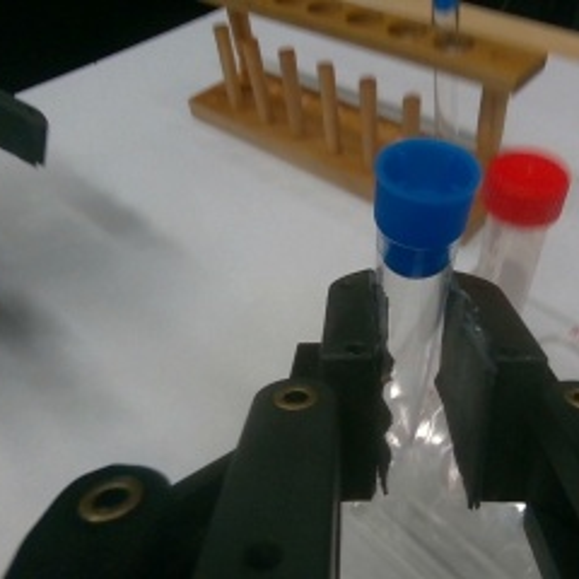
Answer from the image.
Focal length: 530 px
If the camera had to face away from the blue cap at pixel (425, 199), which way would it rotate, right or left?
Answer:
left
If columns are counted from the image's right edge, is the red-capped tube at pixel (524, 194)'s column number minus the blue cap at pixel (425, 199)'s positive or negative?
Answer:
negative
If two balls were rolled at equal speed straight from the camera, one to the blue cap at pixel (425, 199) and one to the red-capped tube at pixel (524, 194), which object would be hit later, the red-capped tube at pixel (524, 194) or the blue cap at pixel (425, 199)?
Answer:
the red-capped tube
